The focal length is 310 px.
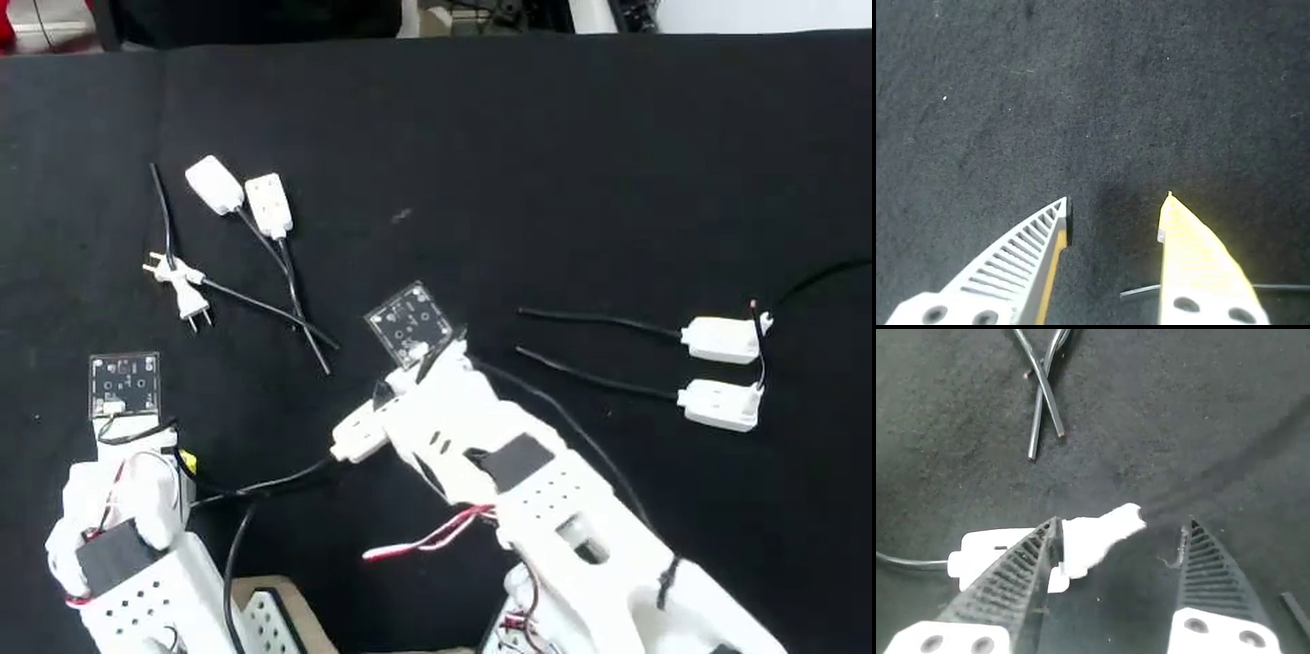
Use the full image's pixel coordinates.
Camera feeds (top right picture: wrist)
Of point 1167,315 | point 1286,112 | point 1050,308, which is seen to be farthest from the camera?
point 1050,308

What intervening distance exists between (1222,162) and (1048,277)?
0.08m

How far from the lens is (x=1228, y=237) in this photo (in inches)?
5.00

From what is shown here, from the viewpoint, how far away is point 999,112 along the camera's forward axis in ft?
0.51

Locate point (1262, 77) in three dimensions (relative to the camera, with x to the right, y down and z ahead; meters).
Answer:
(0.072, -0.033, 0.126)

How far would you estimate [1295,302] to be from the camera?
4.73 inches

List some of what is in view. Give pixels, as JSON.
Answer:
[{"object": "thin cable", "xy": [1139, 291]}]

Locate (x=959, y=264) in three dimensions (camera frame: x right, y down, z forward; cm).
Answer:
(-6.4, 5.4, 15.6)

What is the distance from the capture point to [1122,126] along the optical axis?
0.456 ft

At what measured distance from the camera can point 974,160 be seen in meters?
0.16

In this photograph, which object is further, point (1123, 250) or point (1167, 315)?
point (1123, 250)

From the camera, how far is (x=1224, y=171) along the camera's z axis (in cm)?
12.8

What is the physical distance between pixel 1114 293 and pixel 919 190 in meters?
0.11

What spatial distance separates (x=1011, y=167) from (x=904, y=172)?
6.2cm

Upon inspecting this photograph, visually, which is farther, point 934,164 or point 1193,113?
point 934,164

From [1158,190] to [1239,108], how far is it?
0.156 feet

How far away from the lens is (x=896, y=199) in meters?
0.17

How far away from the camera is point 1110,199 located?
139mm
